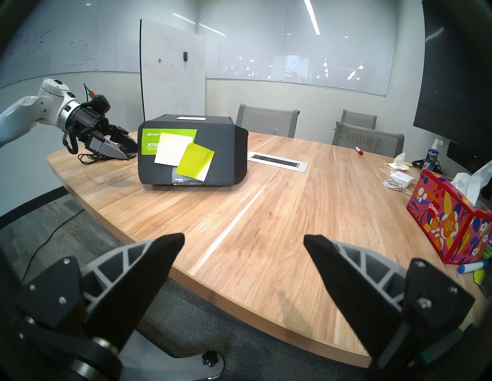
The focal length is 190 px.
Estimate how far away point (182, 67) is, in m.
2.460
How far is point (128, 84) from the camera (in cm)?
211.5
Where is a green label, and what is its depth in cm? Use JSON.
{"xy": [151, 135], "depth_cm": 43.4}
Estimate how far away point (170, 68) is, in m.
2.300
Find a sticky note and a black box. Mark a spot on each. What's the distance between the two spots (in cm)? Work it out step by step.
Sticky note: pixel (195, 161), depth ~ 45.2 cm
Black box: pixel (217, 134), depth ~ 45.1 cm
Difference in the image plane ~ 8.7 cm
Depth difference = 45.2 - 45.1 = 0.1 cm
Straight-line distance = sqrt(difference in the image plane**2 + depth difference**2) = sqrt(8.7**2 + 0.1**2) = 8.7 cm
